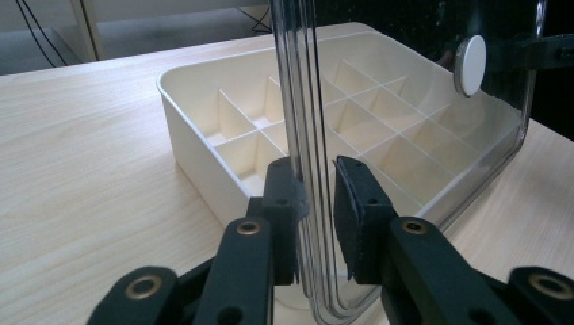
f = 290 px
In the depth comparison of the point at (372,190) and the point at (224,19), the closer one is the point at (372,190).
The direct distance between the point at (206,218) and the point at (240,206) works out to 0.07 m.
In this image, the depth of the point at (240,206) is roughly 0.17 m.
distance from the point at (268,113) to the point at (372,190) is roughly 0.24 m
